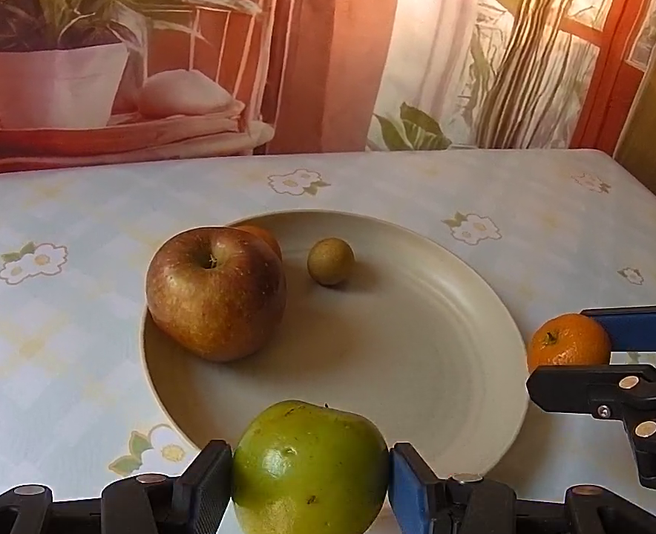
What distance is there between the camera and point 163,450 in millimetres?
234

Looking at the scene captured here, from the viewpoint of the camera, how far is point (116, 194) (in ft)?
1.238

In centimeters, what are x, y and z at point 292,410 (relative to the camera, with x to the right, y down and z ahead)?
(-0.9, 3.8, 14.3)

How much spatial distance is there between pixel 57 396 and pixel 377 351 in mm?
167

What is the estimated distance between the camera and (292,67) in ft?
1.715

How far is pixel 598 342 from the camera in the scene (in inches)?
7.86

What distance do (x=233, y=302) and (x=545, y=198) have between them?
340mm

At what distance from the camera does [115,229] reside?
1.136 feet

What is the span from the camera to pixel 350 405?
26.6 cm

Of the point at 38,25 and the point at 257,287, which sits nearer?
the point at 257,287

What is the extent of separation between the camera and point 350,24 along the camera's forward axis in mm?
512

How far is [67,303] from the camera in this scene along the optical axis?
291 millimetres

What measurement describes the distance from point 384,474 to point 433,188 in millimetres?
338

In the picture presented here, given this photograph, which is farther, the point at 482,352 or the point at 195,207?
the point at 195,207

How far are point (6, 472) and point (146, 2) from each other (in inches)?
15.26

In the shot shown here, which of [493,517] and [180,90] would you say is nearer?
[493,517]

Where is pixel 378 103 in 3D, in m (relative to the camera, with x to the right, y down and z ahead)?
(0.056, -0.178, 0.587)

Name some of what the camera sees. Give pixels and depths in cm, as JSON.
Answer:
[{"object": "red-brown apple", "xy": [214, 293], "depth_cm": 23.7}, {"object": "green apple", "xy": [309, 481], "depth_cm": 12.9}, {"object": "small green-brown round fruit", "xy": [331, 260], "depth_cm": 31.6}, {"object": "cream plate", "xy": [392, 362], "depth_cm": 29.1}, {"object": "printed backdrop", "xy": [58, 6], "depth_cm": 40.0}]
